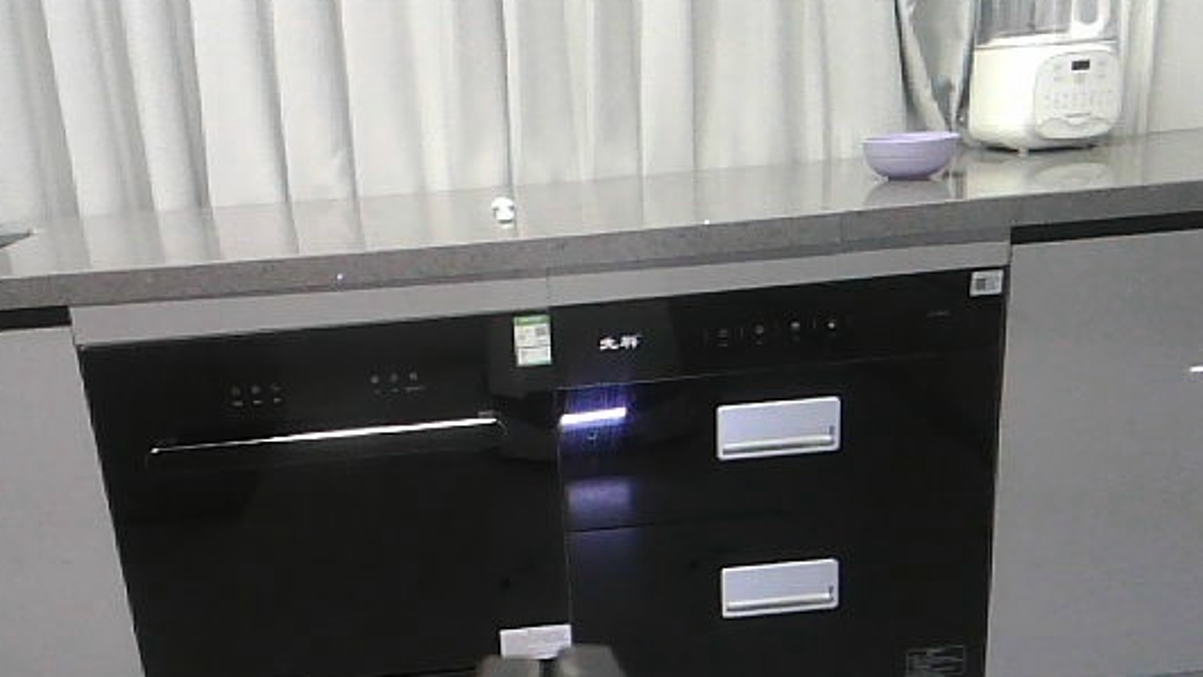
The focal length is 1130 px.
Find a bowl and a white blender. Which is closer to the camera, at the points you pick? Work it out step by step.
Bowl: pixel (898, 152), depth ~ 159.2 cm
White blender: pixel (1045, 55), depth ~ 177.5 cm
Comparison: 159.2 < 177.5
Closer to the camera: bowl
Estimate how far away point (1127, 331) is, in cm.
148.7
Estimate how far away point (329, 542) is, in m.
1.511
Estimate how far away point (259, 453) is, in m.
1.459
